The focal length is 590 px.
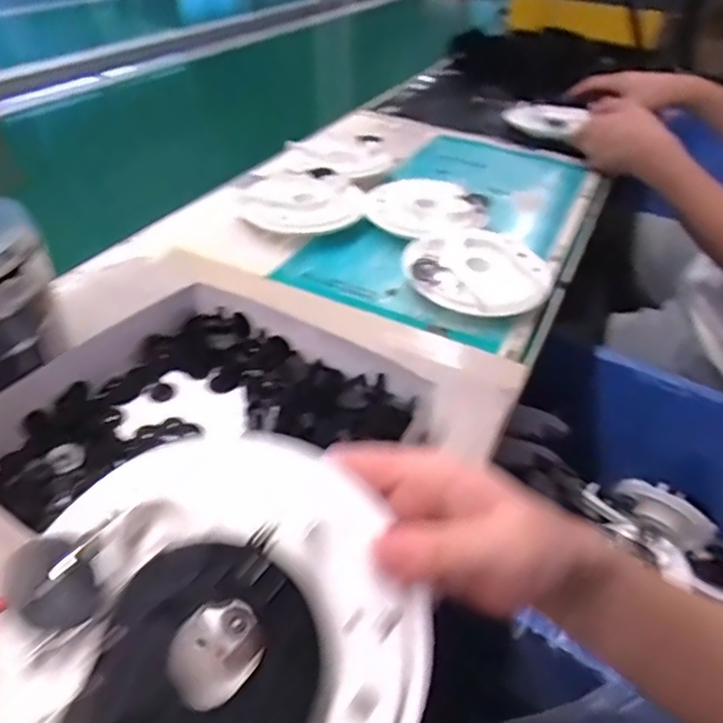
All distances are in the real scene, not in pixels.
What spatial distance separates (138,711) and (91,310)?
1.192 ft

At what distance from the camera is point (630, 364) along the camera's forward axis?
29.23 inches

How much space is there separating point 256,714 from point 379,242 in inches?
18.06

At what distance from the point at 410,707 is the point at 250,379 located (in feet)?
0.861

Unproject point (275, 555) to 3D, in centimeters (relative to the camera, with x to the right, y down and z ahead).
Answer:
(-2.7, 6.1, 18.6)

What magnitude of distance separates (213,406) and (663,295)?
946mm

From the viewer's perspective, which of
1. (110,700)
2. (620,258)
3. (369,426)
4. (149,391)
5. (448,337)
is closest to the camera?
(110,700)

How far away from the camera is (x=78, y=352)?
0.395 meters

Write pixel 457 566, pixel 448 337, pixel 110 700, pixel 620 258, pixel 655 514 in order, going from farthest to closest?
pixel 620 258 → pixel 655 514 → pixel 448 337 → pixel 457 566 → pixel 110 700

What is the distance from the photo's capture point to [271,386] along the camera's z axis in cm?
40.7

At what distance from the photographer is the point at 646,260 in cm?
111.7

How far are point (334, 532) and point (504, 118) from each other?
82.2 cm

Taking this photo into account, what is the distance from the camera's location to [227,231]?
565 mm

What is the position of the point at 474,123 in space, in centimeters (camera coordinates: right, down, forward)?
(18.7, -39.3, 97.2)

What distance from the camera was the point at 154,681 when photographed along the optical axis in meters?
0.166

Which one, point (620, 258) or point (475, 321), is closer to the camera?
point (475, 321)

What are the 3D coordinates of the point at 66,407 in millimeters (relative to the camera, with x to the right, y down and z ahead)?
(-186, 29, 371)

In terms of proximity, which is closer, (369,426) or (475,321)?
(369,426)

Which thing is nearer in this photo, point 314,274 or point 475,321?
point 475,321

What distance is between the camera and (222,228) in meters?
0.566

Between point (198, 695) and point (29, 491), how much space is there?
0.221 meters

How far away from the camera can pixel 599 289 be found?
47.68 inches

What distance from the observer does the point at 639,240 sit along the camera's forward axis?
1.135m
